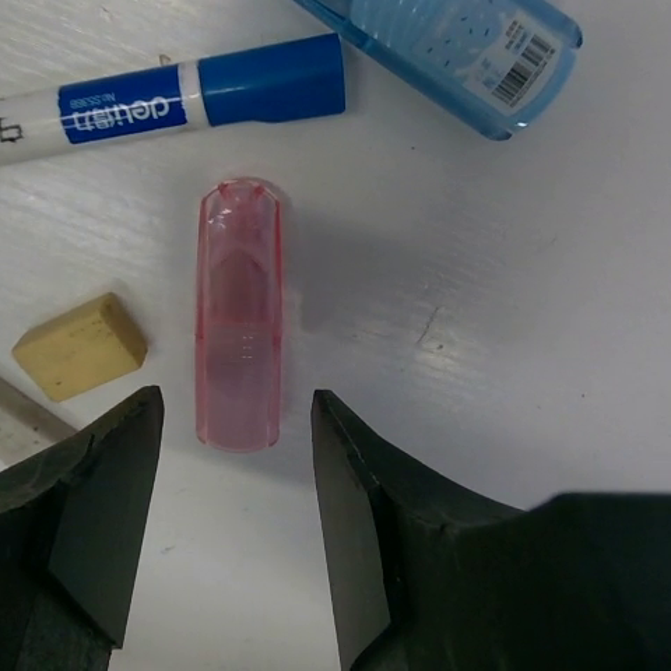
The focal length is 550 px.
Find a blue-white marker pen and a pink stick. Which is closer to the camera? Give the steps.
Blue-white marker pen: at (74, 119), depth ≈ 12.1 cm
Pink stick: at (239, 323), depth ≈ 15.5 cm
Depths: 12.1 < 15.5
Closer to the camera: blue-white marker pen
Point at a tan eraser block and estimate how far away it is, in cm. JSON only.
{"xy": [81, 345], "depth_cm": 15.6}
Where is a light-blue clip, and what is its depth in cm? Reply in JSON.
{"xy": [453, 42], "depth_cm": 11.1}
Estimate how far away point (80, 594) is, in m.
0.08
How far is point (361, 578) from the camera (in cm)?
7.9
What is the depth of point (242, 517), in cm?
20.7
